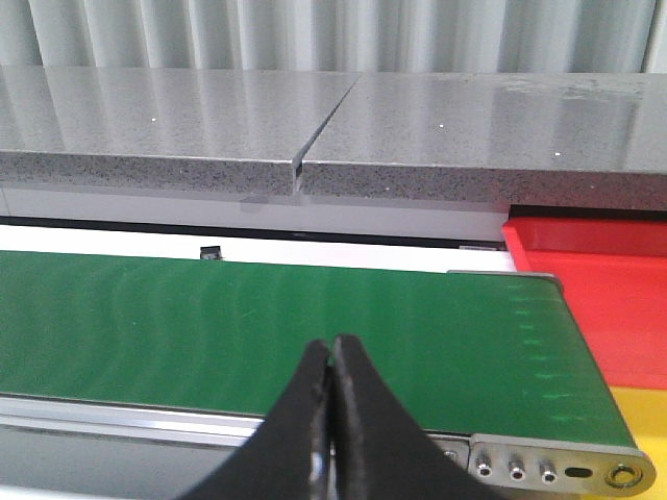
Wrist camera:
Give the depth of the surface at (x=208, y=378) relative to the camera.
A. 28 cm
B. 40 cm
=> A. 28 cm
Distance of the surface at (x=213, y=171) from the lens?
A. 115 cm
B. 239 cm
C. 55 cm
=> C. 55 cm
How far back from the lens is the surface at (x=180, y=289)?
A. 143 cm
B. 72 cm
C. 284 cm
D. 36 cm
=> D. 36 cm
